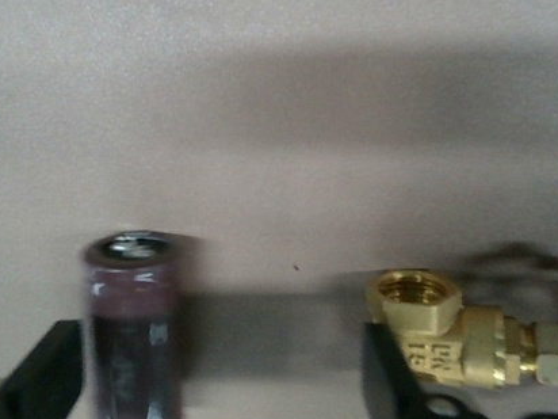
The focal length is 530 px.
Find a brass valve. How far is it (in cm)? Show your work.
Position in the image: (454, 342)
Edge pixels: (456, 384), (489, 306)
Size in the image = √((489 - 456)² + (384 - 306)²) = 85 px
True size ≈ 2.3 cm
Distance from the camera = focal length × true size / size in the image = 530 × 2.3 / 85 = 14.3 cm
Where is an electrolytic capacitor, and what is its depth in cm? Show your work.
Position in the image: (132, 266)
Edge pixels: (86, 343), (176, 342)
Size in the image = √((176 - 86)² + (343 - 342)²) = 90 px
True size ≈ 2.6 cm
Distance from the camera = focal length × true size / size in the image = 530 × 2.6 / 90 = 15.3 cm
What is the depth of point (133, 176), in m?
0.169
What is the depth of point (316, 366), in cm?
17.5
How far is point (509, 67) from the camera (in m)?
0.150
